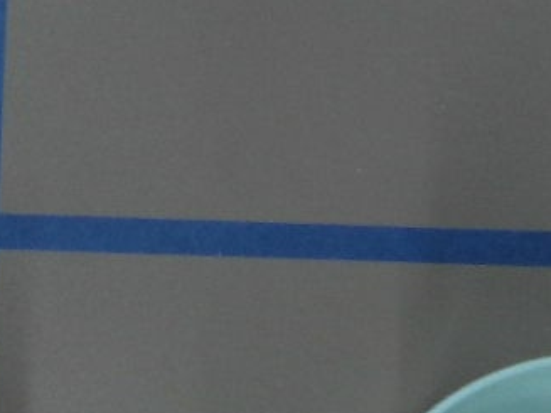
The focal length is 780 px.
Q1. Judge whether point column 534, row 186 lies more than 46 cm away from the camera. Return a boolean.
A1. false

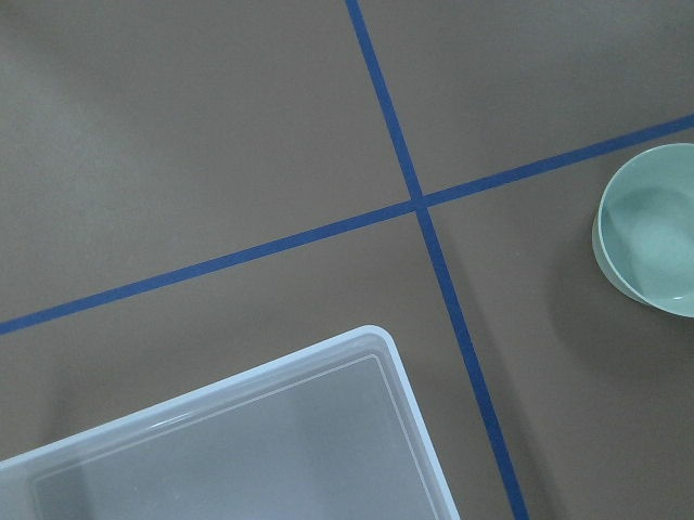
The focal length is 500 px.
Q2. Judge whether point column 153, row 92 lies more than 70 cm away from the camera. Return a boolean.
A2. false

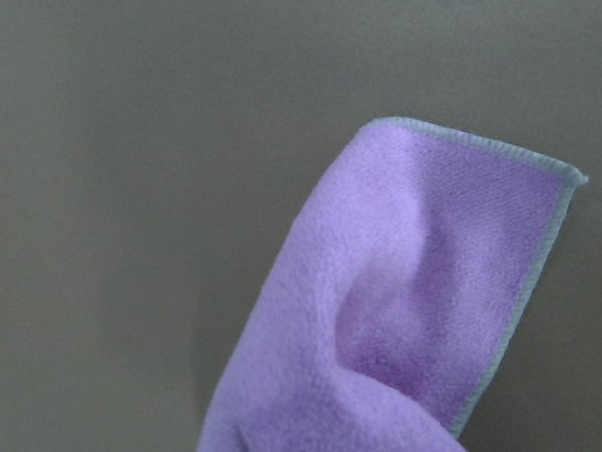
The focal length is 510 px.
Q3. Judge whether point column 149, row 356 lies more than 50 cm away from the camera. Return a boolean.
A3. false

